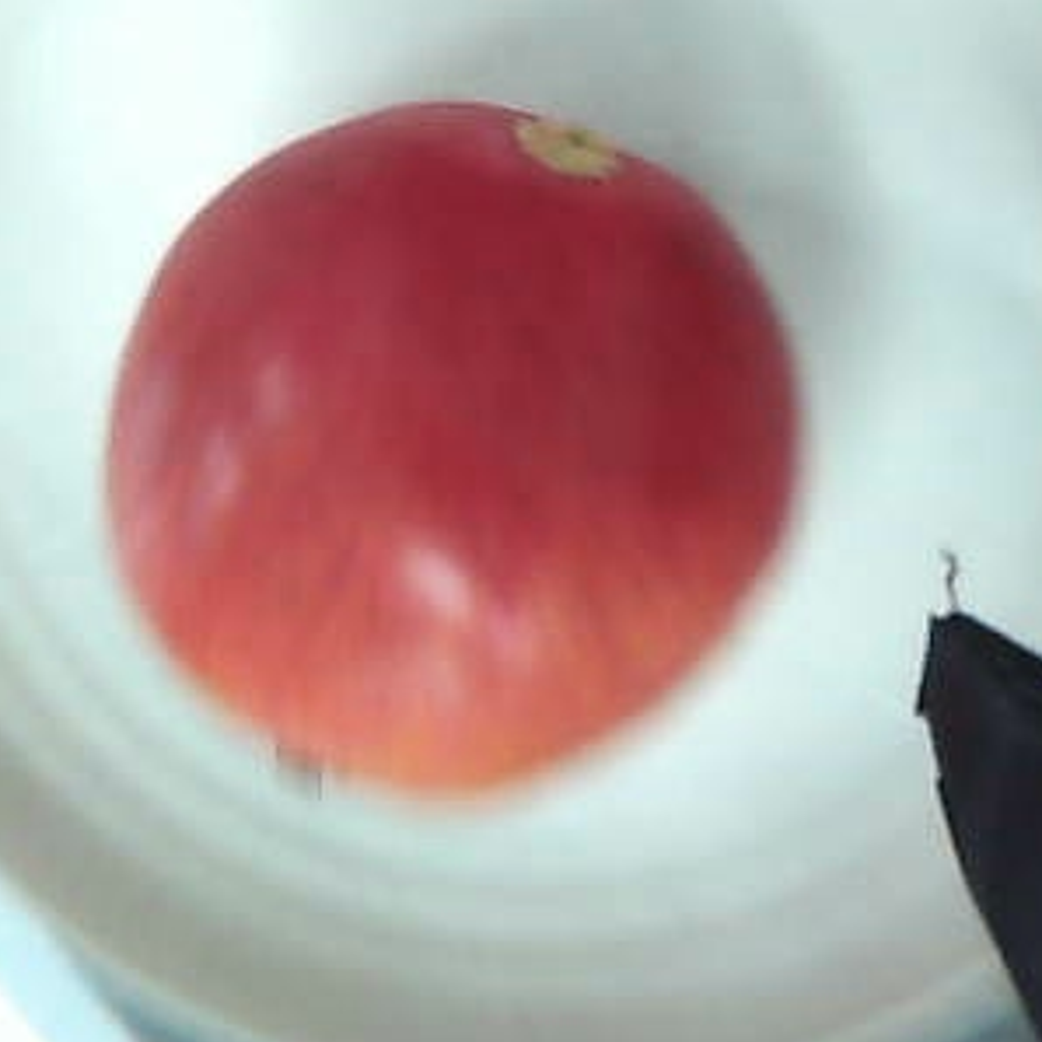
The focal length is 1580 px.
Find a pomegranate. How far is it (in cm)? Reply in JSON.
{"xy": [452, 445], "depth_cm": 14.4}
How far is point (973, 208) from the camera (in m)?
0.189
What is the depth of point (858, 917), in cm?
20.3
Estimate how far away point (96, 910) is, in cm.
22.8
